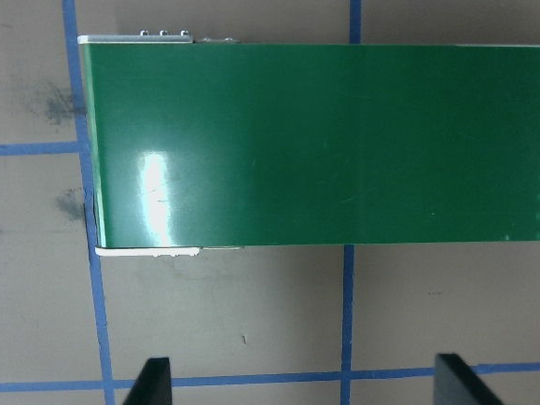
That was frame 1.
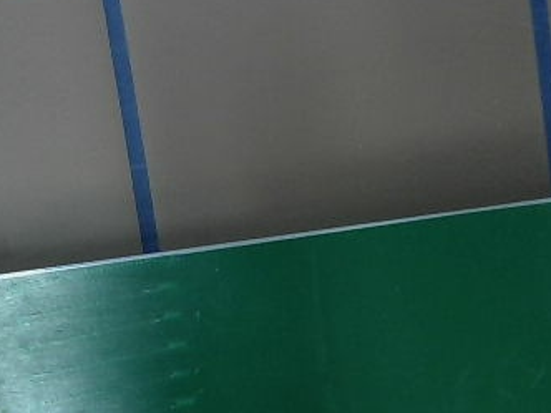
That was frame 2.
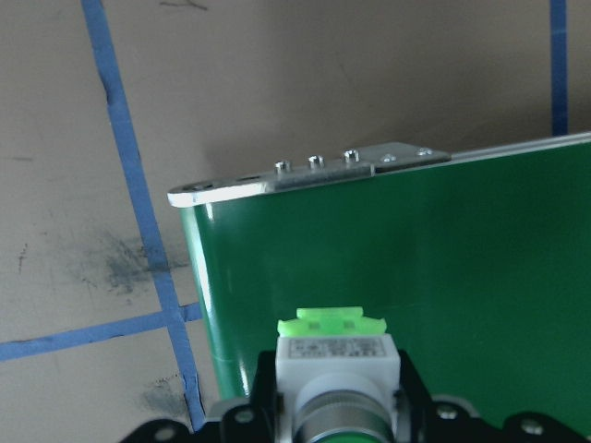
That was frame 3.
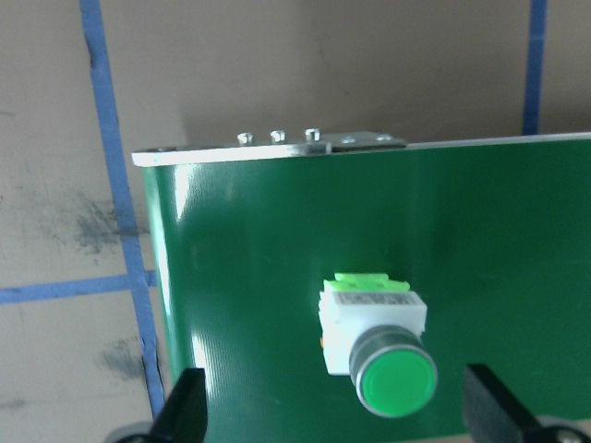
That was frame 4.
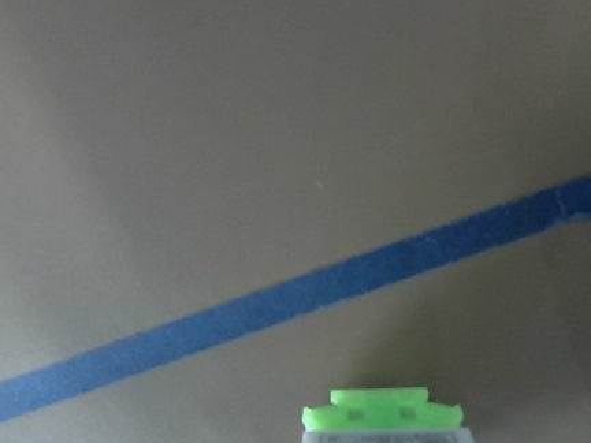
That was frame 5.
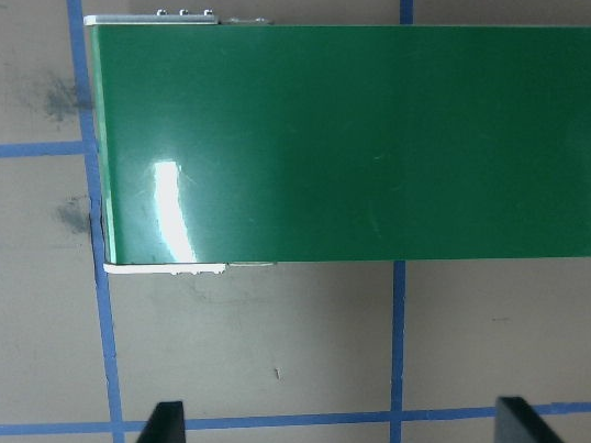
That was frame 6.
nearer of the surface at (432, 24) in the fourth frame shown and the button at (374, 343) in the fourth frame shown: The button at (374, 343) in the fourth frame shown.
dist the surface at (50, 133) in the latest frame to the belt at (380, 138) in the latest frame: 25.0 cm.
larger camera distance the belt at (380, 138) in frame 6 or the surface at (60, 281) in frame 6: The surface at (60, 281) in frame 6.
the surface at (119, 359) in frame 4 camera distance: 27.2 cm.
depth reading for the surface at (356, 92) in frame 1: 32.3 cm.
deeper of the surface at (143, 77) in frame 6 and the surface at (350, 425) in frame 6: The surface at (350, 425) in frame 6.
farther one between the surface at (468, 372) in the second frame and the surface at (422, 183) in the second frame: The surface at (422, 183) in the second frame.
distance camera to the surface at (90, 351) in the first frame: 42.6 cm.
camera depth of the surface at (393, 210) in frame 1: 34.1 cm.
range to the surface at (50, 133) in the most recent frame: 38.8 cm.
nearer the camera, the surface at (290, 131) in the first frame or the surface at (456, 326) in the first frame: The surface at (290, 131) in the first frame.
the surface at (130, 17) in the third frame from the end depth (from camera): 22.3 cm.
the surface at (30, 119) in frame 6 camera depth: 38.6 cm.
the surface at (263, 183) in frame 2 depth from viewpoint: 45.5 cm.
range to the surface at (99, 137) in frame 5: 15.0 cm.
